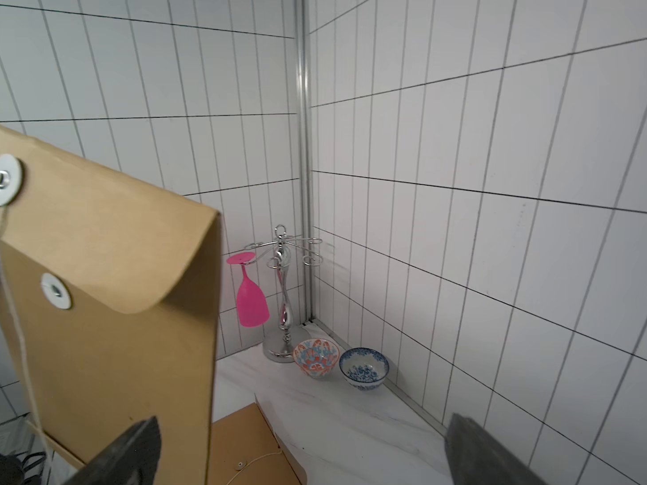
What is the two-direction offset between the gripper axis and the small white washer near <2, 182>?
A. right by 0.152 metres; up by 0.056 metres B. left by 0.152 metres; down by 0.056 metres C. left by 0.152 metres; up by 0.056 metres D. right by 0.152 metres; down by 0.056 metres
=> C. left by 0.152 metres; up by 0.056 metres
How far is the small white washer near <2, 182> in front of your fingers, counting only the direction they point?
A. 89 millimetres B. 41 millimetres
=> A. 89 millimetres
